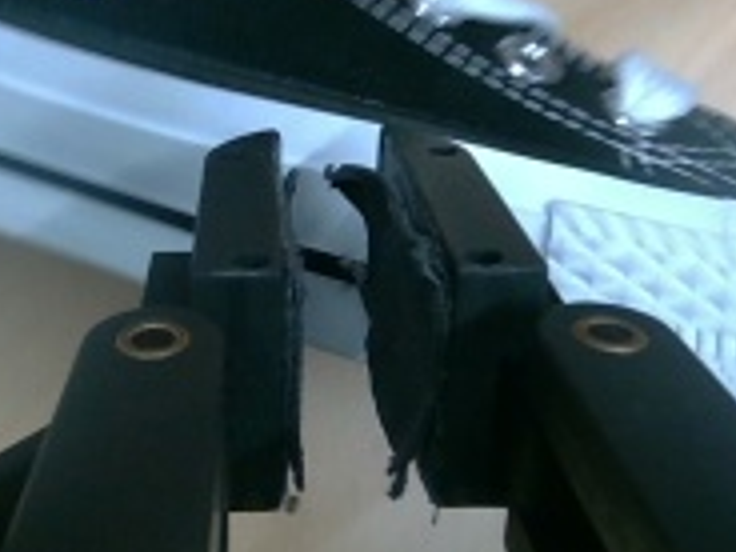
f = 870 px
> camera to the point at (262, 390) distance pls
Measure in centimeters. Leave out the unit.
8.5
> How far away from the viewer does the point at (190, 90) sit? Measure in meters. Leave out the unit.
0.127
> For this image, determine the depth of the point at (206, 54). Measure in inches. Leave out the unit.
5.1
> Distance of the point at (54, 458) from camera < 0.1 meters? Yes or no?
Yes
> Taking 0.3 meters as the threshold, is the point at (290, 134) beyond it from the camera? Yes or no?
No
